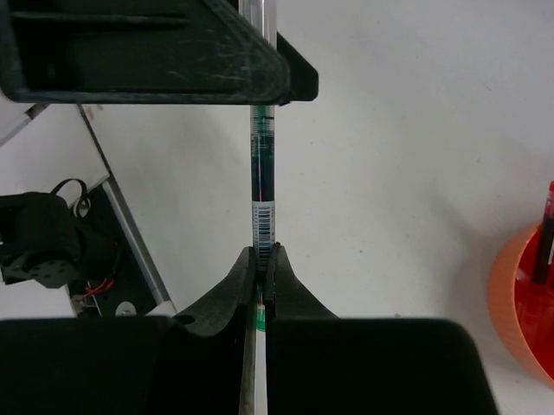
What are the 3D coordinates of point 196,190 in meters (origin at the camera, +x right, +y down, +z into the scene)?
(-0.103, -0.024, 0.432)

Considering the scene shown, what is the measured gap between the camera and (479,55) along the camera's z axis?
36.0 cm

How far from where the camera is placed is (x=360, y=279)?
34.6 cm

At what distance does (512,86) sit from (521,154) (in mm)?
74

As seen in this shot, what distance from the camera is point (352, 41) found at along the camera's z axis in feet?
1.35

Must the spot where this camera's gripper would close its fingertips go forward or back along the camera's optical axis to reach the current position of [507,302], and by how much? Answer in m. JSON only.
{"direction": "forward", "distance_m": 0.082}

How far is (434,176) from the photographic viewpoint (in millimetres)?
347

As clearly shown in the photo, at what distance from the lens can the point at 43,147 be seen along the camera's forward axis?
21.11 inches

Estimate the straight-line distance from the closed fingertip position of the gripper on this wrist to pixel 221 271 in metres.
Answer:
0.26

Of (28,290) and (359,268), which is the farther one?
(28,290)

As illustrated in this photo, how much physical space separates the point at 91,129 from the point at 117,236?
0.19 m

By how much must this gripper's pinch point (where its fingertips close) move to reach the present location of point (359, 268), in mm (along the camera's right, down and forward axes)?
(88, 41, 199)

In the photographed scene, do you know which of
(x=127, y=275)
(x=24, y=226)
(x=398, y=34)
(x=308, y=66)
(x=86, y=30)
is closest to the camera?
(x=86, y=30)

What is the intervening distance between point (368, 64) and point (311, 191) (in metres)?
0.17

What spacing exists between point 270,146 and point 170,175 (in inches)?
13.63

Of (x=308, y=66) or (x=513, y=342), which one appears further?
(x=513, y=342)

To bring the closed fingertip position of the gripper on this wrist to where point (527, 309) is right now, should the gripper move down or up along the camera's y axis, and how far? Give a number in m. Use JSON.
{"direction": "down", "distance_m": 0.055}

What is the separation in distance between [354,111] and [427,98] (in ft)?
0.26

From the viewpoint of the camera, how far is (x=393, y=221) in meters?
0.35

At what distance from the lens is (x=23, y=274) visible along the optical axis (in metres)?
0.32

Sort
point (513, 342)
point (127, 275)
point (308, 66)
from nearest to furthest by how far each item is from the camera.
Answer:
point (308, 66) → point (513, 342) → point (127, 275)

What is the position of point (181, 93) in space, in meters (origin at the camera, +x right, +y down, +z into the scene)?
(-0.030, -0.036, 0.106)

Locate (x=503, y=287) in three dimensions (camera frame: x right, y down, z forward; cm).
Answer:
(16.1, 5.6, 24.2)

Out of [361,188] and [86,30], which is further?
[361,188]

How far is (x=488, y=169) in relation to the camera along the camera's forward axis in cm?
33.2

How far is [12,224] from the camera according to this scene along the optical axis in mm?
314

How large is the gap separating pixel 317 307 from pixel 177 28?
90 mm
